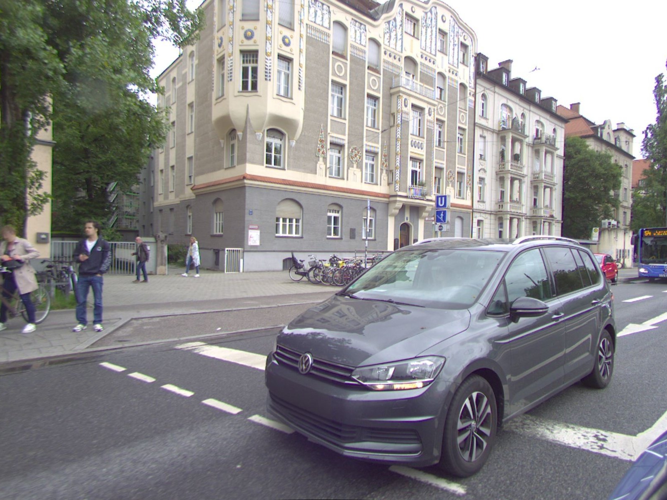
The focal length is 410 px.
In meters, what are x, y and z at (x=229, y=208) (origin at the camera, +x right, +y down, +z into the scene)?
(-5.94, -2.30, 23.50)

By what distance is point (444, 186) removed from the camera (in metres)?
34.2

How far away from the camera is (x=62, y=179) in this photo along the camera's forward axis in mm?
41302

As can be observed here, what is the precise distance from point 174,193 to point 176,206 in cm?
136

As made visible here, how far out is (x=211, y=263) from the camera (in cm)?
2522

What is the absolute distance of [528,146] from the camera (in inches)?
1732

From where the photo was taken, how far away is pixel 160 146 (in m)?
9.24

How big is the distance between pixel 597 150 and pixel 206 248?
153ft

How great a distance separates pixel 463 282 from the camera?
4689 mm

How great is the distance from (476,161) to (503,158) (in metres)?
4.16

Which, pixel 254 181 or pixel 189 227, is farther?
pixel 189 227

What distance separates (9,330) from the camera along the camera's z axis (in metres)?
6.62

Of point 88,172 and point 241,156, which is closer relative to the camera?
point 241,156

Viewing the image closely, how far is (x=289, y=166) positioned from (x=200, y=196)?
6.84 meters

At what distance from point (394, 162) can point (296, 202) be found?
8.77 meters

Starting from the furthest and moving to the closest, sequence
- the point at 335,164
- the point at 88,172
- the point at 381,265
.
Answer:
the point at 88,172, the point at 335,164, the point at 381,265

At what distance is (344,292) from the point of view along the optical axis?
165 inches

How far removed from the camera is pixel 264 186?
22.8 m

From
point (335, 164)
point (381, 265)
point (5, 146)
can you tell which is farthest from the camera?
point (335, 164)

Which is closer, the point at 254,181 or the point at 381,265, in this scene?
the point at 381,265

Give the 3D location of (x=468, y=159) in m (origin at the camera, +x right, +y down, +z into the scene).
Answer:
(11.87, -7.66, 36.49)

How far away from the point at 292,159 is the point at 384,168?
794 cm

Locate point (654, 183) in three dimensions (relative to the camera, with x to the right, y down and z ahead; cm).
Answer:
(4065, -819, 5319)
